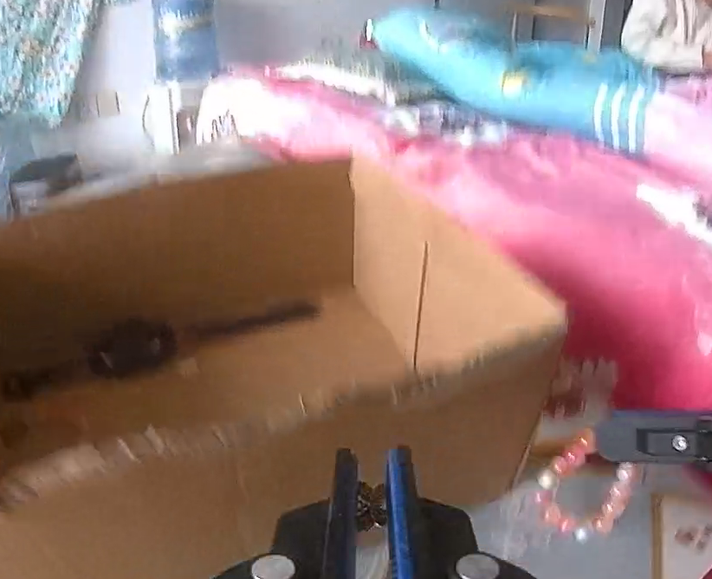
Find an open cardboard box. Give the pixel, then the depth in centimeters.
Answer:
(154, 519), 15.8 centimeters

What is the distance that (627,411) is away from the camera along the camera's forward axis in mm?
189

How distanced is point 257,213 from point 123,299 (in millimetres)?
111

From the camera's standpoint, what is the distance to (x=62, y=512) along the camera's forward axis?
14.1 cm

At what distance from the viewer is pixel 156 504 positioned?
155 millimetres

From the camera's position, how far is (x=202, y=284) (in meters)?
0.37

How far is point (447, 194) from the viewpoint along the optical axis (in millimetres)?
534

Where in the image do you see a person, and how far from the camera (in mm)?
(692,8), 1296 mm

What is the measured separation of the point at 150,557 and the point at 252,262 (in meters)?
0.24

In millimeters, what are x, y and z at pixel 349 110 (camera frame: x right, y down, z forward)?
(-10, -260, 744)

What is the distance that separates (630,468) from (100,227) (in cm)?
35.6

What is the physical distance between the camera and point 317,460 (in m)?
0.17

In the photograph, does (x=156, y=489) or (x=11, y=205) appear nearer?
(x=156, y=489)

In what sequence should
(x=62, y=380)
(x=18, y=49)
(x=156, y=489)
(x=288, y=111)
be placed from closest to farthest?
(x=156, y=489) < (x=62, y=380) < (x=288, y=111) < (x=18, y=49)

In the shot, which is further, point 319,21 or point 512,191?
point 319,21

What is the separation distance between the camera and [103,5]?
1747 millimetres

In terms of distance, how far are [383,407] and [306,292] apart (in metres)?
0.24

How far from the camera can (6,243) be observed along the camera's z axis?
292 millimetres

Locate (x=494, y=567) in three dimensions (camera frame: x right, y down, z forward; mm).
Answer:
(22, 43, 73)
